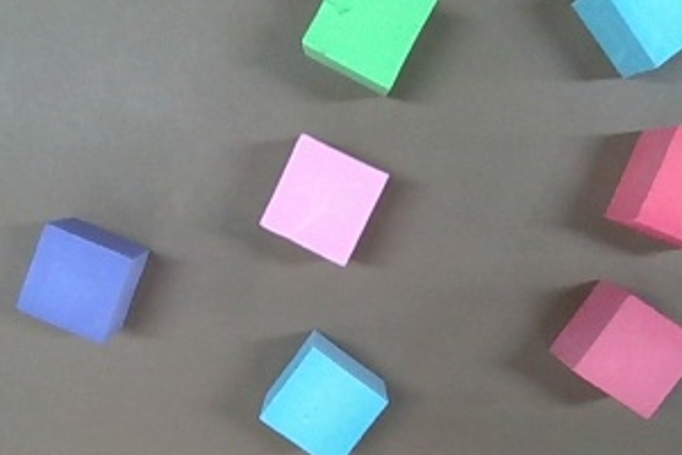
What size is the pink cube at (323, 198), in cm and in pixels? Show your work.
Physical size ≈ 6.1 cm
Opposite edges: (300, 245), (345, 155)
Apparent size = √((345 − 300)² + (245 − 155)²) = 101 px
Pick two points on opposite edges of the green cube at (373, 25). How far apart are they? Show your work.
Physical size ≈ 5.7 cm
Opposite edges: (326, 0), (412, 45)
Apparent size = √((412 − 326)² + (45 − 0)²) = 97 px
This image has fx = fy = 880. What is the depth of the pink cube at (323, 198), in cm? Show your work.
Depth = focal length × physical size / apparent size = 880 × 6.1 / 101 = 53.1 cm
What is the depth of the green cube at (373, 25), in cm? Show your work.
Depth = focal length × physical size / apparent size = 880 × 5.7 / 97 = 51.7 cm
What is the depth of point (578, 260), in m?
0.599
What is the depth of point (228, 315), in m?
0.619
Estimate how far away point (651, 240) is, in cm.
59.4
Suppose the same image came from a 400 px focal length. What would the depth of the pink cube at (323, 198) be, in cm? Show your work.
Depth = focal length × physical size / apparent size = 400 × 6.1 / 101 = 24.2 cm
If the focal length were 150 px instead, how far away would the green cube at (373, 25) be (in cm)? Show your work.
Depth = focal length × physical size / apparent size = 150 × 5.7 / 97 = 8.8 cm
